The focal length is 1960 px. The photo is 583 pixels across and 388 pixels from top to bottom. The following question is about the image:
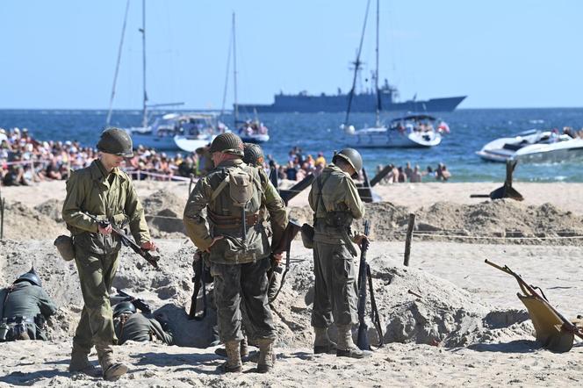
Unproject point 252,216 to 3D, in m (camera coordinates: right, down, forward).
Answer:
(-0.27, 0.16, 13.72)

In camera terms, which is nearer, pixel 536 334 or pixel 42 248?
pixel 536 334

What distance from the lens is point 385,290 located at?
1902 cm

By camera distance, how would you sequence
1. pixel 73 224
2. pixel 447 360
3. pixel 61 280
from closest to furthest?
1. pixel 73 224
2. pixel 447 360
3. pixel 61 280

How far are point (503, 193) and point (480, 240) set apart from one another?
10.0 m

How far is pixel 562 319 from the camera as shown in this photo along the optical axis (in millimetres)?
15914

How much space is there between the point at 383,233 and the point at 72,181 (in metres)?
20.5

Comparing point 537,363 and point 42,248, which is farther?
point 42,248

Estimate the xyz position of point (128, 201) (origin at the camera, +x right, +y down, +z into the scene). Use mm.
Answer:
(-1132, 52, 13609)

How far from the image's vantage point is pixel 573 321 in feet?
56.1

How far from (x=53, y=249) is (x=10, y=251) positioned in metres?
0.50

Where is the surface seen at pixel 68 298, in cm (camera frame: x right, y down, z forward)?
(-222, 104, 1942)

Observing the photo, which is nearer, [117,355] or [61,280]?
[117,355]

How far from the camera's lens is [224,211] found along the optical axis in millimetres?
13562

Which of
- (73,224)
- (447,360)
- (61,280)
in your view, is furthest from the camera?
(61,280)

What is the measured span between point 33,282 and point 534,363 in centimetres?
504

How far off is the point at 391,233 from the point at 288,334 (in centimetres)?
1539

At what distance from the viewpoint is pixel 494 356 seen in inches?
619

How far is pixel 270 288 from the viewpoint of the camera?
1555cm

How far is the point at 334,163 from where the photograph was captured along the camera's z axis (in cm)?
1516

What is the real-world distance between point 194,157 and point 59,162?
1343 cm

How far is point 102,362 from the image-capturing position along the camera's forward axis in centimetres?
1337

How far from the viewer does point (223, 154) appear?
44.8ft
